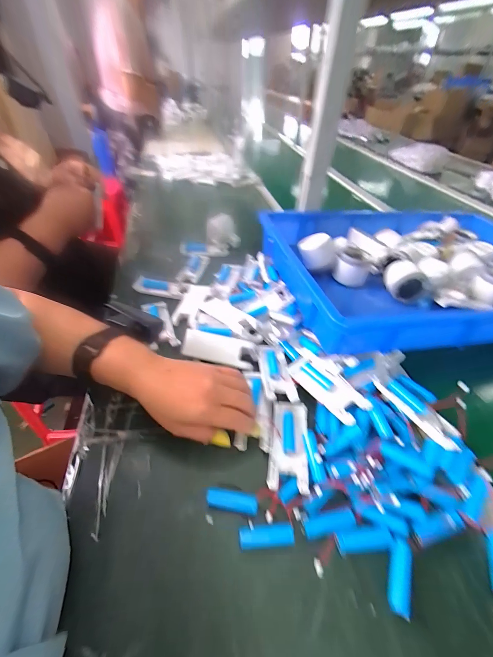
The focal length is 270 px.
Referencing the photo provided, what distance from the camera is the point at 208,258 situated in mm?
588

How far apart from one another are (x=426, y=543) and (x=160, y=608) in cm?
24.4

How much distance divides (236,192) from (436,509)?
0.998 meters

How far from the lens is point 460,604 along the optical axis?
8.98 inches

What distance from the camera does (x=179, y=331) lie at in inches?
17.85

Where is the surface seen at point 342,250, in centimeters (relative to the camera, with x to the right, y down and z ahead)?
(16.7, -13.6, 47.5)

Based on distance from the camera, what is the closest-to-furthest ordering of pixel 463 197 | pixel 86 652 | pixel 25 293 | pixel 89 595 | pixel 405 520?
1. pixel 86 652
2. pixel 89 595
3. pixel 405 520
4. pixel 25 293
5. pixel 463 197

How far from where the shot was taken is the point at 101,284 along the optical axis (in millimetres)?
536

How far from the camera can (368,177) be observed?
7.300 ft

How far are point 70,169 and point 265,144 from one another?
1.300 meters

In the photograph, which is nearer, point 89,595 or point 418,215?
point 89,595

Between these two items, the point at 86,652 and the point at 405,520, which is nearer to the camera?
the point at 86,652

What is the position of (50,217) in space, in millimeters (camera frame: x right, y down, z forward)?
(-375, -213, 522)

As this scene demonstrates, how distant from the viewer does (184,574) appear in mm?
249

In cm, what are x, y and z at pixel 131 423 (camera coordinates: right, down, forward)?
(-14.1, 11.7, 33.4)

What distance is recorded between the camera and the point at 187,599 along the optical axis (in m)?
0.236

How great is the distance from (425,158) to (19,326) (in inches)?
57.19

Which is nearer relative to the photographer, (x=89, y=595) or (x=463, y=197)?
(x=89, y=595)

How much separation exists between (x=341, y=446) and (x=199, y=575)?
0.600 ft

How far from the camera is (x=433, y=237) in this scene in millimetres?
556

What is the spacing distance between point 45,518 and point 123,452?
3.63 inches

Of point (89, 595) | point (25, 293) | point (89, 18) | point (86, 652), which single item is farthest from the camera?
point (89, 18)

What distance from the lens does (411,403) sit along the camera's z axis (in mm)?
334
